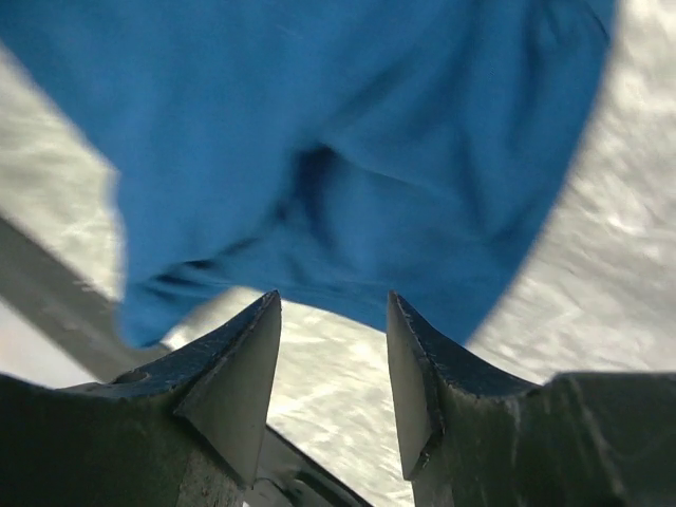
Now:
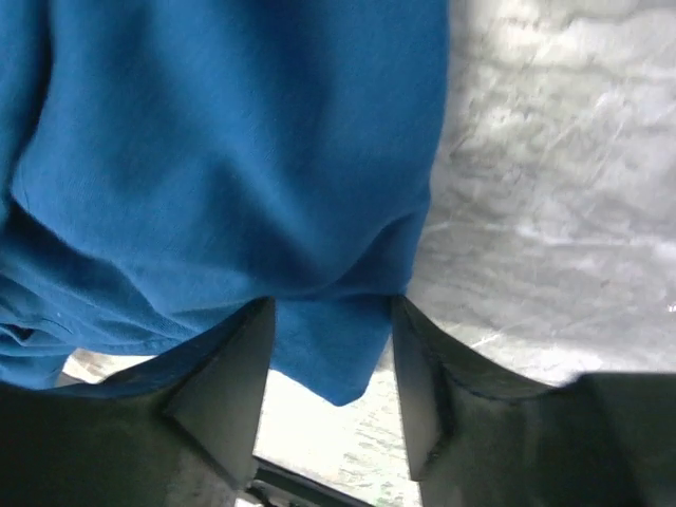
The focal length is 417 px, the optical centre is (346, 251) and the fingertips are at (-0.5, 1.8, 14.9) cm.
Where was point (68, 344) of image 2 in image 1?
[223, 285]
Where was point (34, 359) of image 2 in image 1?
[178, 298]
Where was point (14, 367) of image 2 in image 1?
[160, 303]
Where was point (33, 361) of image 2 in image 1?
[176, 300]
